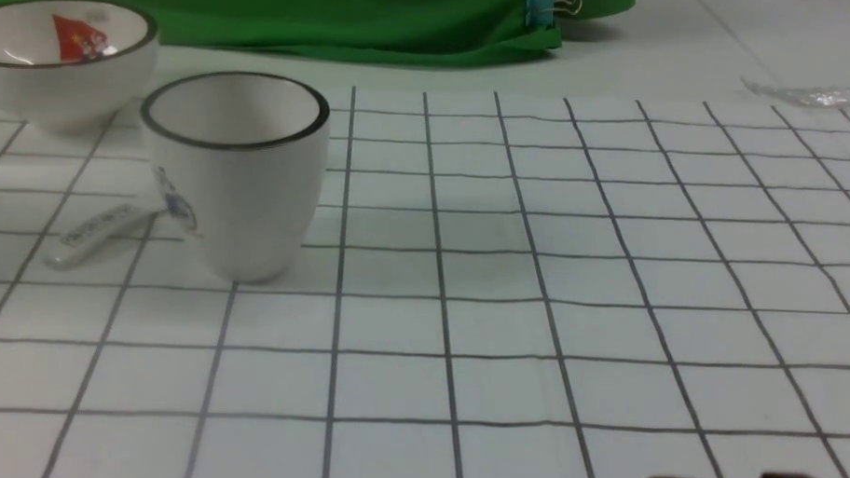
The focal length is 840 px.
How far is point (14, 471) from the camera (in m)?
0.299
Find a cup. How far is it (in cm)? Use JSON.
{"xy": [233, 123], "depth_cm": 39.6}
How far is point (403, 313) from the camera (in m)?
0.386
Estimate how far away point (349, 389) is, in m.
0.344
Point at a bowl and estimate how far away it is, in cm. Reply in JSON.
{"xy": [51, 42], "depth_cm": 52.1}
